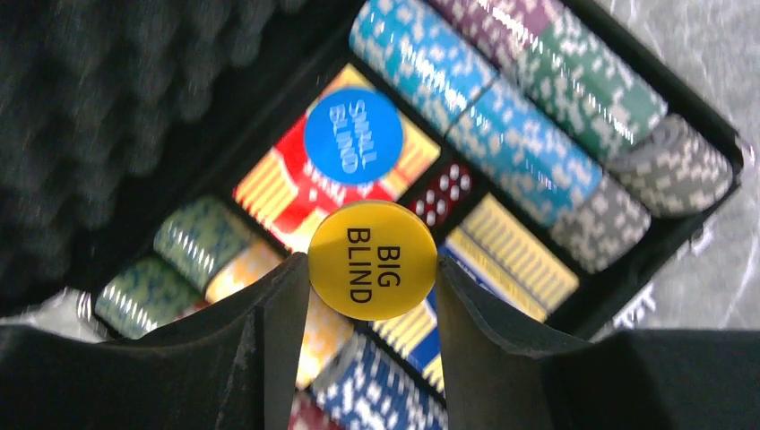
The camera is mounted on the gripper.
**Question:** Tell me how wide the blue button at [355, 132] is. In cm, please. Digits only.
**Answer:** 5.0

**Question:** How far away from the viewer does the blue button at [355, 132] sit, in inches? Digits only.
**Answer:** 7.7

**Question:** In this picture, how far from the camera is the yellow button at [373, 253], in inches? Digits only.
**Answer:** 5.8

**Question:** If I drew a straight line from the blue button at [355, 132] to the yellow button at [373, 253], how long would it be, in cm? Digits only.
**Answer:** 7.6

